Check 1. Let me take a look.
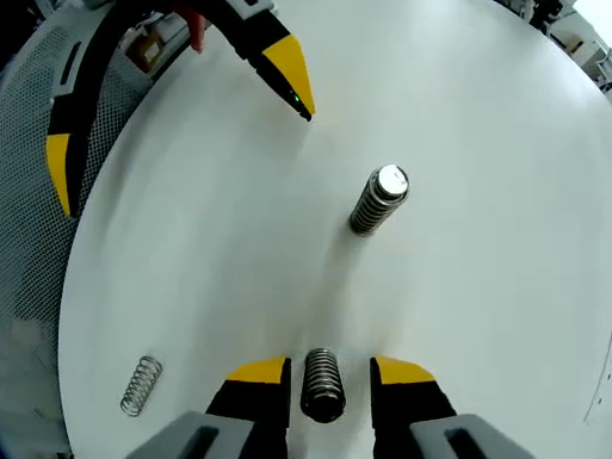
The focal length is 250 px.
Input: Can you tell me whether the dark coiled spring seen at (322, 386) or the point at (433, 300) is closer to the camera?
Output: the dark coiled spring seen at (322, 386)
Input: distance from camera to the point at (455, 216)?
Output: 140 millimeters
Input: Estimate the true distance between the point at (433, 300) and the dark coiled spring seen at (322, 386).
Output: 86 millimeters
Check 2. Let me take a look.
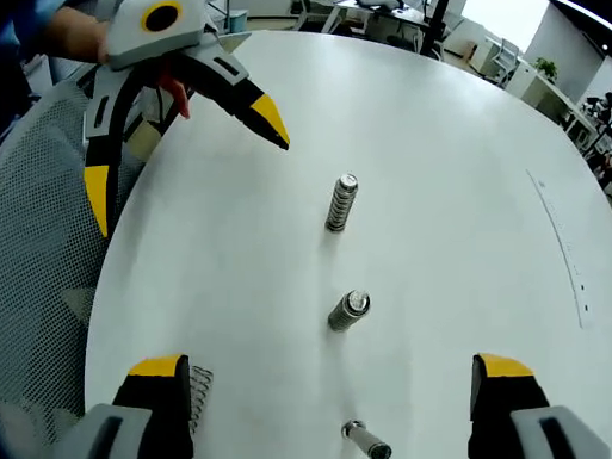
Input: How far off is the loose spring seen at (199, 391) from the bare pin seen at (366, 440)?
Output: 113 millimeters
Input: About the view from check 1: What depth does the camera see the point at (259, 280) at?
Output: 135 millimeters
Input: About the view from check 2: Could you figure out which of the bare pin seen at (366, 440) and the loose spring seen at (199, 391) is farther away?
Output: the loose spring
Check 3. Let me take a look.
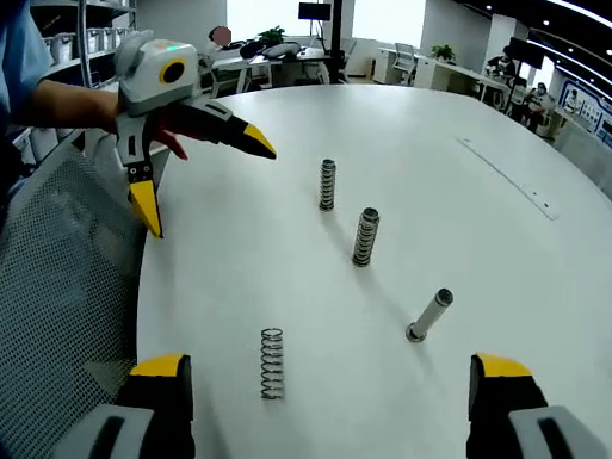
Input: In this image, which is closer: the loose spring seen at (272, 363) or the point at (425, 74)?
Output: the loose spring seen at (272, 363)
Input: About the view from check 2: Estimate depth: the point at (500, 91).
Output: 537 millimeters
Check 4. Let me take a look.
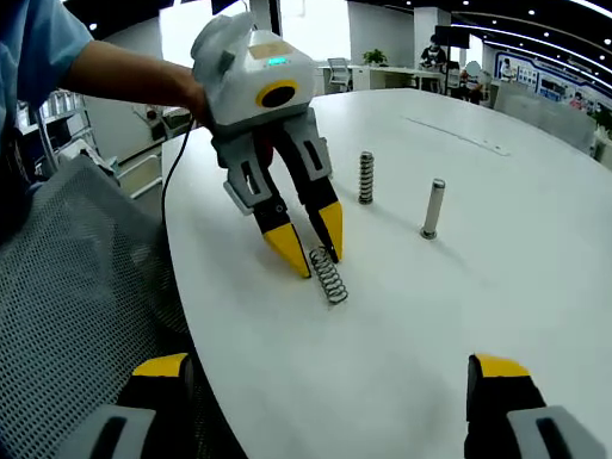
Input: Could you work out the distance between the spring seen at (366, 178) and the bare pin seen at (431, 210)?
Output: 80 millimeters
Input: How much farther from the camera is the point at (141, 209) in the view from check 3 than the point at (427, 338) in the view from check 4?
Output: 22 millimeters
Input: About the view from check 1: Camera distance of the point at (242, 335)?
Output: 128 millimeters
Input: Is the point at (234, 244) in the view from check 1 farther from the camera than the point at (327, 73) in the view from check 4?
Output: nope
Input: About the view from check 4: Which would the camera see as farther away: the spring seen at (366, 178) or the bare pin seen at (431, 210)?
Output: the spring
